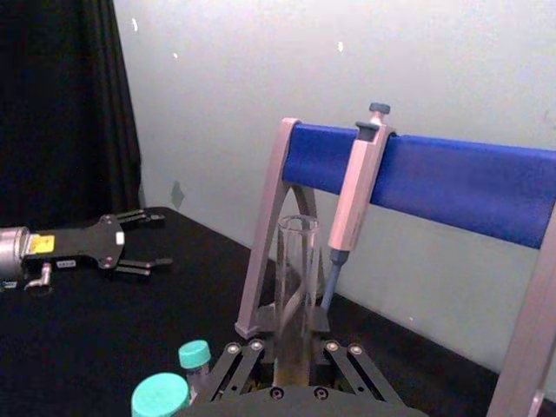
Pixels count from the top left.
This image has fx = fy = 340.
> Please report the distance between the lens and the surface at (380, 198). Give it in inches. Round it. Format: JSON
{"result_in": 12}
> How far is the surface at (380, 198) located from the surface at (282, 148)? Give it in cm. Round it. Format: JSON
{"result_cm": 14}
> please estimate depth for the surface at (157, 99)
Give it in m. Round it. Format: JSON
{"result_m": 0.84}
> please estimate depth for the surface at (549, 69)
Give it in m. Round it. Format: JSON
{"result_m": 0.31}
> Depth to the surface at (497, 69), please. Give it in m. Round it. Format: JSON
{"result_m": 0.33}
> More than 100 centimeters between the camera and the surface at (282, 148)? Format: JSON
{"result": false}
